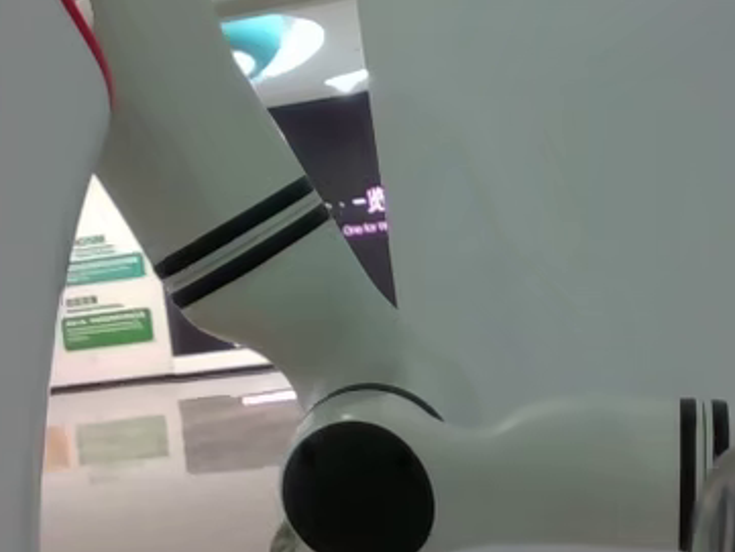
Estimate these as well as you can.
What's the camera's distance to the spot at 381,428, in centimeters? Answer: 47.6
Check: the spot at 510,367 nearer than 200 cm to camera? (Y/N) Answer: Y.
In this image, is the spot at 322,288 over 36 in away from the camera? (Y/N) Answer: N.
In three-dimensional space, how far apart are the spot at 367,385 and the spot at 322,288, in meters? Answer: 0.044
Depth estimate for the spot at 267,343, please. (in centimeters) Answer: 49.7
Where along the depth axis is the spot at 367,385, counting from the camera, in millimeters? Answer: 504
